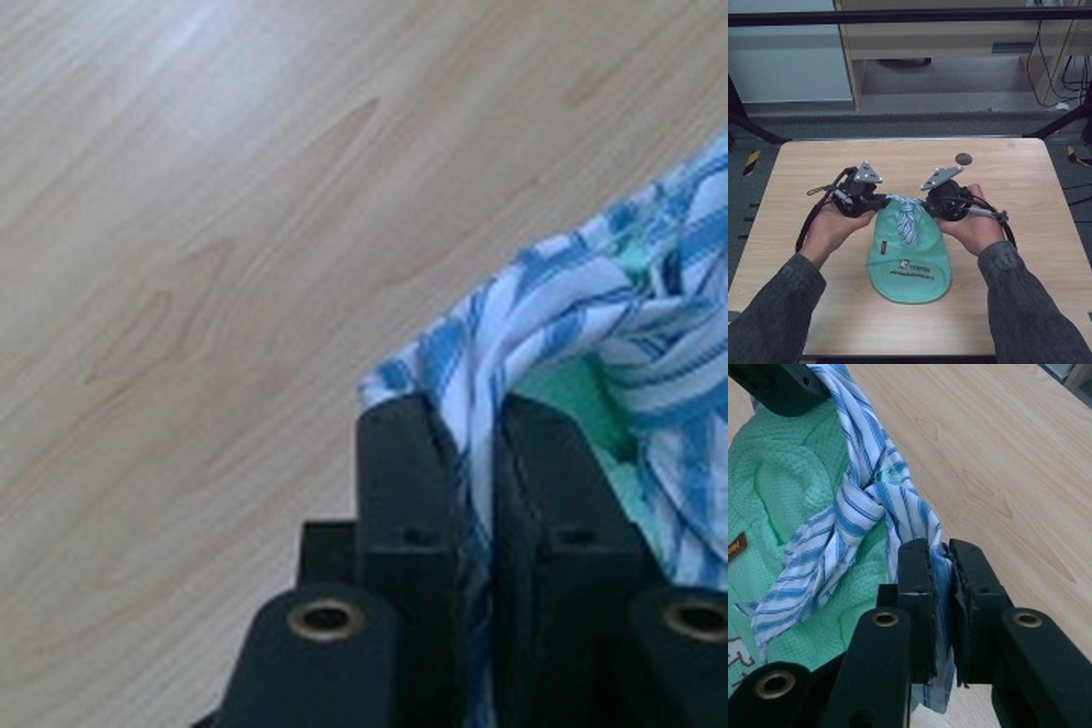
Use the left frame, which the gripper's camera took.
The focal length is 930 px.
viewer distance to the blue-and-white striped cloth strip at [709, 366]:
11 centimetres
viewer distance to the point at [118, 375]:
27 centimetres
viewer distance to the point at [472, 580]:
9 centimetres
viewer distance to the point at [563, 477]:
8 centimetres
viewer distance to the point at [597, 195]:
29 centimetres
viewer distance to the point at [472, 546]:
9 centimetres
